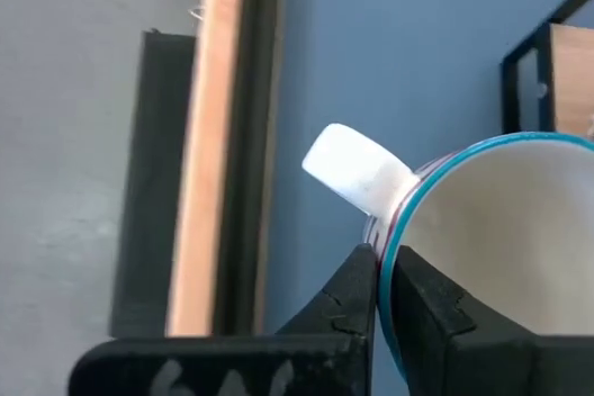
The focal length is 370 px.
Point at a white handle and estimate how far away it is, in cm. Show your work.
Pixel: (352, 172)
Opposite edges: (342, 196), (378, 144)
Apparent span = √((378 - 342)² + (196 - 144)²) = 63 px
Actual span ≈ 1.8 cm
Depth = focal length × actual span / apparent span = 370 × 1.8 / 63 = 10.6 cm
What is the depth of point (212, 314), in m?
0.171
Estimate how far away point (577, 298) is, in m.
0.123
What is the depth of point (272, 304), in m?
0.185
